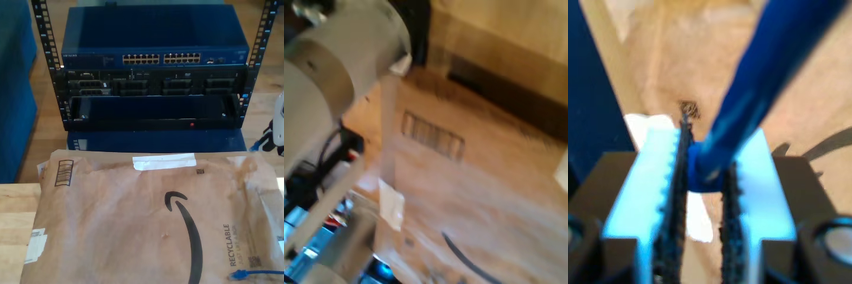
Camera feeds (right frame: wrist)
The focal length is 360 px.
- If I'm looking through this camera, how far away is the point at (x=839, y=108)? Roughly is fine.
- around 28 cm
- What's the distance from my viewpoint to the point at (x=607, y=184)? Roughly is fine.
- around 8 cm
- Where along the depth axis is the point at (x=623, y=87), counting from the camera? Roughly is fine.
- around 31 cm
- Estimate the camera's range to the point at (x=638, y=115). Roughly is fine.
- around 32 cm
- How far do you reckon the point at (x=581, y=198) is from the point at (x=638, y=115)? Roughly is fine.
- around 25 cm
- Not the pixel distance, the real one: how far is the point at (x=839, y=108) from the point at (x=702, y=94)? Roughly is fine.
- around 11 cm
- By how much does the camera's distance to the point at (x=724, y=40) exceed its distance to the point at (x=581, y=198)? Roughly is fine.
- around 18 cm
